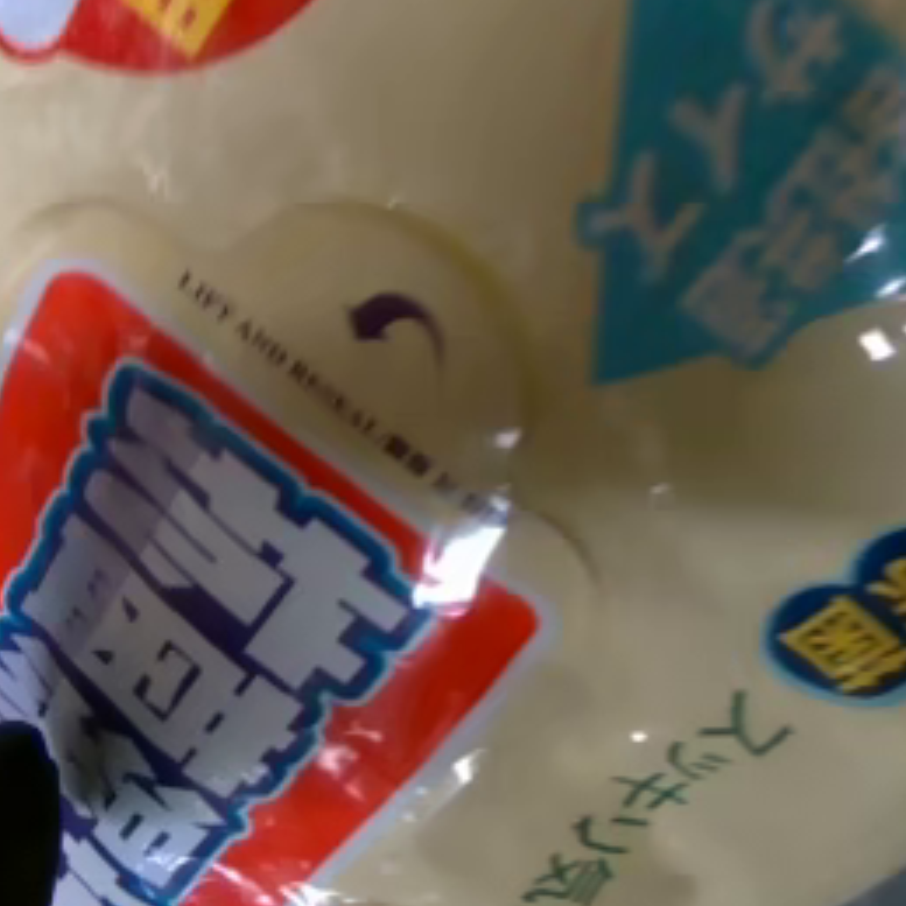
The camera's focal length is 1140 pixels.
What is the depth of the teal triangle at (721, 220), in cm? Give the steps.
Physical size ≈ 2.7 cm
Edges: (596, 371), (882, 28)
Size in pixels = √((882 − 596)² + (371 − 28)²) = 447 px
Distance from the camera = focal length × physical size / size in pixels = 1140 × 2.7 / 447 = 6.9 cm
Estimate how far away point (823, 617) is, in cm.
8.1
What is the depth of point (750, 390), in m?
0.073
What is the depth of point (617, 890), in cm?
10.2
